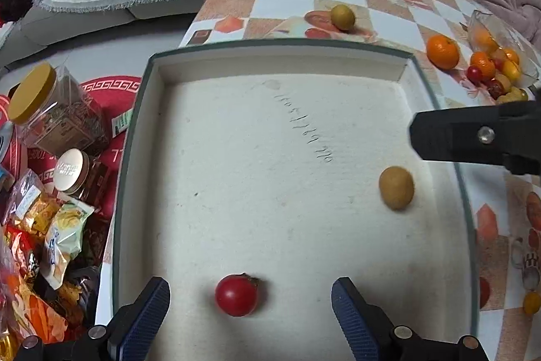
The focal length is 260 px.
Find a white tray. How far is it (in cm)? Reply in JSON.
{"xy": [346, 61], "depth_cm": 16.5}
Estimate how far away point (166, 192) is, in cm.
16.3
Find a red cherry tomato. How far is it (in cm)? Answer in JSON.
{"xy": [237, 295], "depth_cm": 12.3}
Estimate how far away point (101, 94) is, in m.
0.449
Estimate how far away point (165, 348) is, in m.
0.139
